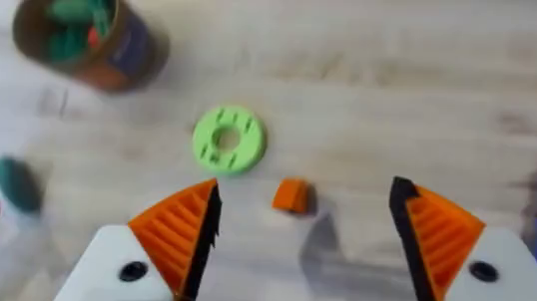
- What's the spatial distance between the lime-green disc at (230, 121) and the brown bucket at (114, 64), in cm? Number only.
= 15.4
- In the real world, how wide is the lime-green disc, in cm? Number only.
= 9.0
